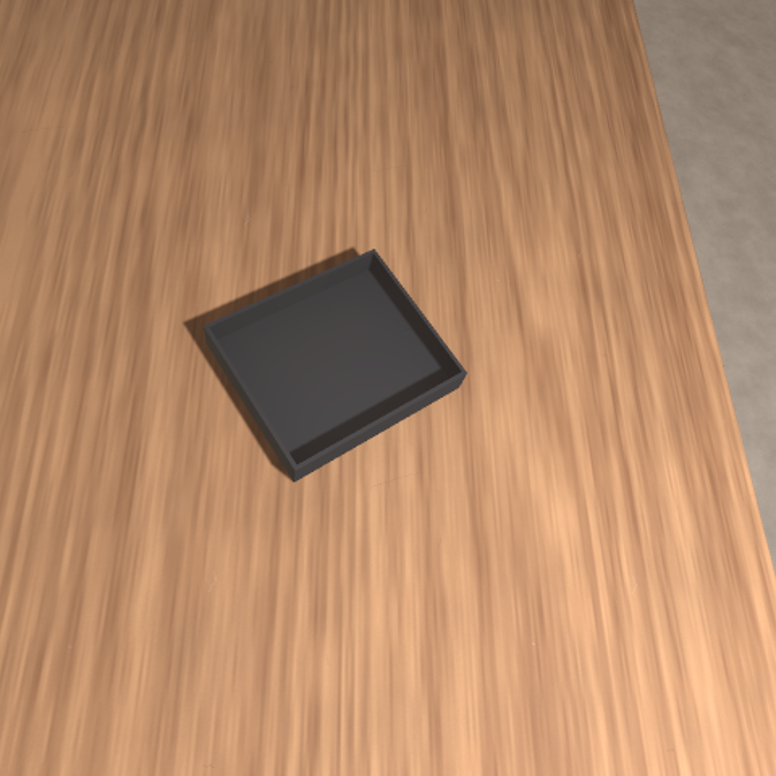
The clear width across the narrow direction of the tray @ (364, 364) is 0.071 m.
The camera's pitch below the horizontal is 63 degrees.
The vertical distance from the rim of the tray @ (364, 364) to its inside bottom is 0.013 m.
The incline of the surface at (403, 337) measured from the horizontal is 0 degrees.
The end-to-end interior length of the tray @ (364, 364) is 0.084 m.
